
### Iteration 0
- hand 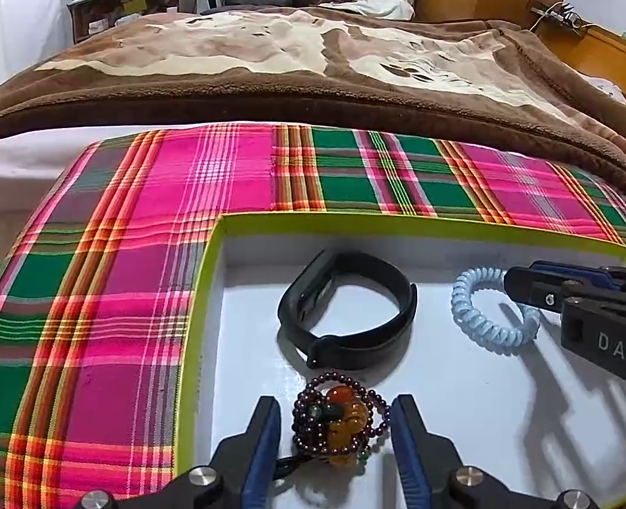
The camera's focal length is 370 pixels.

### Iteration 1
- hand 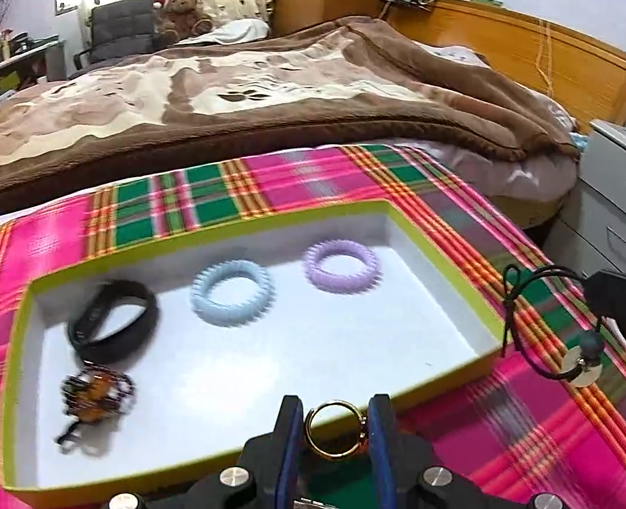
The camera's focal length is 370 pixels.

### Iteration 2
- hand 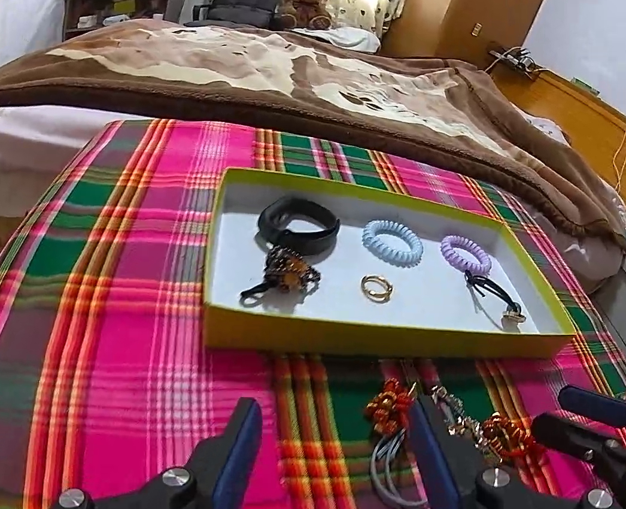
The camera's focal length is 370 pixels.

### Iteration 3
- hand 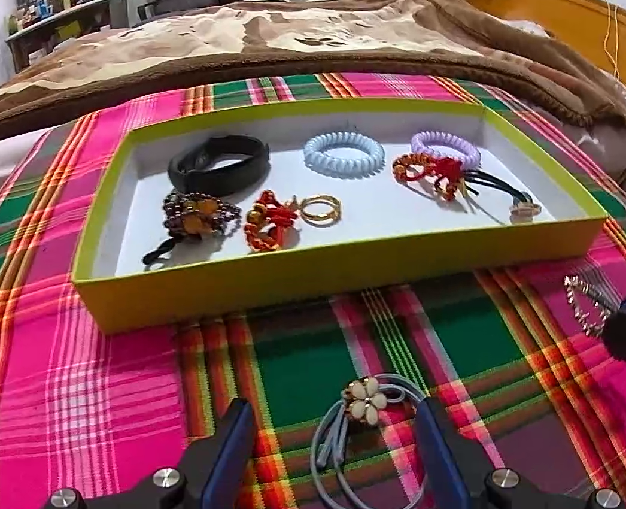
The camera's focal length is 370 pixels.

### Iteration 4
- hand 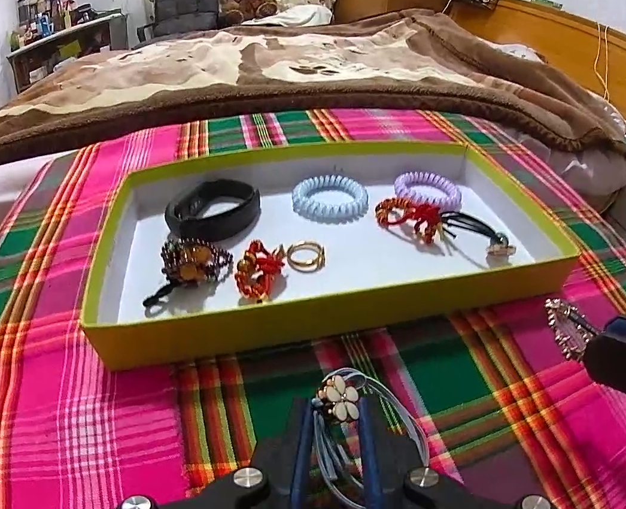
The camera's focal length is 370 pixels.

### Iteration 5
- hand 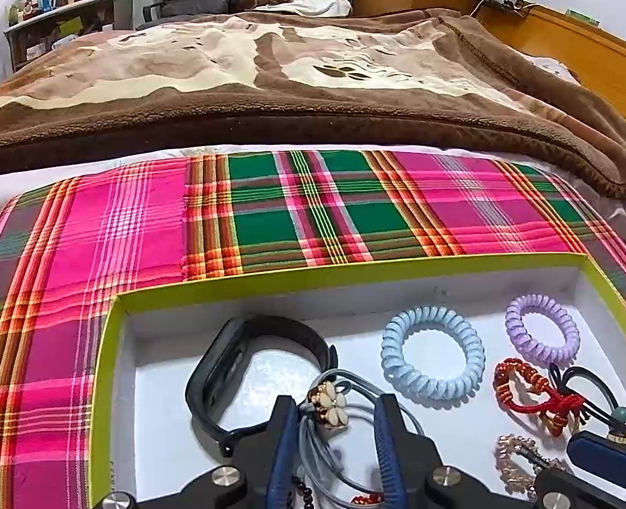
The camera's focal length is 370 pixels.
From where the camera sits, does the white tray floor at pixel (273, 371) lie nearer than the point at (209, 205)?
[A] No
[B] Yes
[B] Yes

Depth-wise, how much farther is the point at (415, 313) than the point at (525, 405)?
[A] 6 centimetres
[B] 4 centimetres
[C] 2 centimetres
[B] 4 centimetres

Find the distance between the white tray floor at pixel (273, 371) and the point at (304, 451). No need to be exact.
4 centimetres.

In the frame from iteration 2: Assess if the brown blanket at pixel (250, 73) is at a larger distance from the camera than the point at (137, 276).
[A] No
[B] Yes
[B] Yes

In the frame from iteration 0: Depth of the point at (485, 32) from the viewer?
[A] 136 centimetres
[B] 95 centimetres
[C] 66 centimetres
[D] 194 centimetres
[A] 136 centimetres

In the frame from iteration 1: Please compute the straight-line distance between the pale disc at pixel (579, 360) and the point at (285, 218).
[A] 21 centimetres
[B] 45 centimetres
[A] 21 centimetres

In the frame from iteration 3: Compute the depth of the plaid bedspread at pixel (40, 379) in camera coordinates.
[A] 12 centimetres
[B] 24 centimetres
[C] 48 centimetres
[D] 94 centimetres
[A] 12 centimetres

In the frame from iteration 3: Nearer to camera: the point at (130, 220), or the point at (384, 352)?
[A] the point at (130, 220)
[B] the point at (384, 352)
[B] the point at (384, 352)

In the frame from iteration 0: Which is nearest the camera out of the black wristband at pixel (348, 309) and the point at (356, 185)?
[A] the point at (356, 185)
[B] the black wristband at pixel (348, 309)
[B] the black wristband at pixel (348, 309)

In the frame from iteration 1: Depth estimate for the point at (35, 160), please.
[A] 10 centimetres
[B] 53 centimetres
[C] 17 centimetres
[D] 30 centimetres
[B] 53 centimetres

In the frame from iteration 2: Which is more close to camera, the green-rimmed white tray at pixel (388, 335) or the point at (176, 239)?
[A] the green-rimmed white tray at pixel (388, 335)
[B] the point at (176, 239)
[A] the green-rimmed white tray at pixel (388, 335)

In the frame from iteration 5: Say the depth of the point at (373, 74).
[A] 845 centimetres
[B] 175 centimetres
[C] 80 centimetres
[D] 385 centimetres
[C] 80 centimetres

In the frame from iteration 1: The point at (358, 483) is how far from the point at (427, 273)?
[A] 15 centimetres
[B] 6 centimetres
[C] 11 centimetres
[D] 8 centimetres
[A] 15 centimetres

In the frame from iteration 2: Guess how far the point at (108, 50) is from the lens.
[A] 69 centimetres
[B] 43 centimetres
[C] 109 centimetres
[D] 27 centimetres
[A] 69 centimetres

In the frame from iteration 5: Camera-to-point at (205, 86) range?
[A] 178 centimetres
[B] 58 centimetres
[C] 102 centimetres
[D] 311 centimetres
[B] 58 centimetres

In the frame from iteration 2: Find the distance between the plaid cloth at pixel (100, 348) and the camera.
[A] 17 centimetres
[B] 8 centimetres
[A] 17 centimetres

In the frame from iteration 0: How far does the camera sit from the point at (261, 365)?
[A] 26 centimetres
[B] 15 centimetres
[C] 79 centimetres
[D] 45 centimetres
[B] 15 centimetres

